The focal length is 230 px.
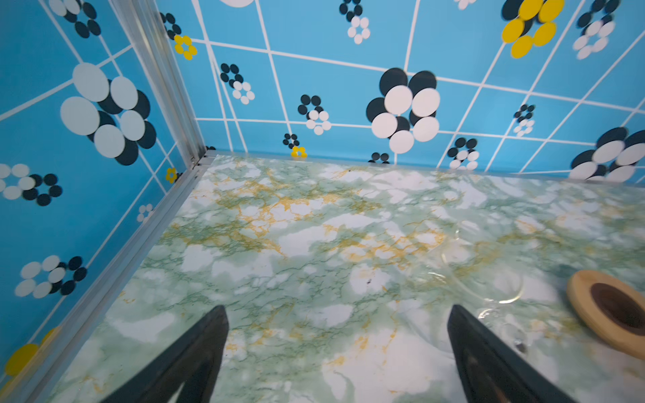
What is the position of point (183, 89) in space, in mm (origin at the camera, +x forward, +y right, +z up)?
(451, -307, 181)

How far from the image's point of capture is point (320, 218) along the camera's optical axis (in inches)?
15.41

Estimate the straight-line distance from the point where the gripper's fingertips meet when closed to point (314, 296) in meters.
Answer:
0.223

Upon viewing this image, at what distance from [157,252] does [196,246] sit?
50mm

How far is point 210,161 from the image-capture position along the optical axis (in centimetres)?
49.4

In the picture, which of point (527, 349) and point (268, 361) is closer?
point (268, 361)

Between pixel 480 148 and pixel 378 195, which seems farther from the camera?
pixel 480 148

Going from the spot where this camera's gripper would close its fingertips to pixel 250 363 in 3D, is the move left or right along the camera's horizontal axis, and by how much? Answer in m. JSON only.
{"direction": "left", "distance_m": 0.093}

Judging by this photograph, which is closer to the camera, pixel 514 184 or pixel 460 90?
pixel 460 90

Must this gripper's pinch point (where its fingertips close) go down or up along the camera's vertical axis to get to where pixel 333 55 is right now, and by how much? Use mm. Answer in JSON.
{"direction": "up", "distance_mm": 275}

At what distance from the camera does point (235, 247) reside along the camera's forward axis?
341mm

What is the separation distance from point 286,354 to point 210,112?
45.3cm

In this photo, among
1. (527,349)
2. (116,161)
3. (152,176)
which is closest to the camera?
(527,349)

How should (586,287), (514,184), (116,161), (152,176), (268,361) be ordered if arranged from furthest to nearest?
(514,184), (152,176), (116,161), (586,287), (268,361)

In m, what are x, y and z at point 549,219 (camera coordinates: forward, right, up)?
(0.424, 0.398, -0.060)

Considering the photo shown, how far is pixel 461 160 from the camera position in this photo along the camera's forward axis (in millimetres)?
541

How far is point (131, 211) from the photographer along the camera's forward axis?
387 millimetres

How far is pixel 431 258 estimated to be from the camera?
0.351 metres

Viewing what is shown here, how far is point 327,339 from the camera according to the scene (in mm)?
265

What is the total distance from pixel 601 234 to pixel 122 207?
831 millimetres

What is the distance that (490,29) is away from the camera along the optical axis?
1.257 feet

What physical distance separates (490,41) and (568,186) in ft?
1.167

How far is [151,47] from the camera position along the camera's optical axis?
38.8 cm

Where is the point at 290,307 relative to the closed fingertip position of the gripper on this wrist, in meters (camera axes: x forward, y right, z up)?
(0.193, -0.058, -0.093)

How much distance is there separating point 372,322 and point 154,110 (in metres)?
0.505

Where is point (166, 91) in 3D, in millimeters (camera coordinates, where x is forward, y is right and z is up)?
(431, -326, 169)

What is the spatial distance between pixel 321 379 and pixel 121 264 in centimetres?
32.2
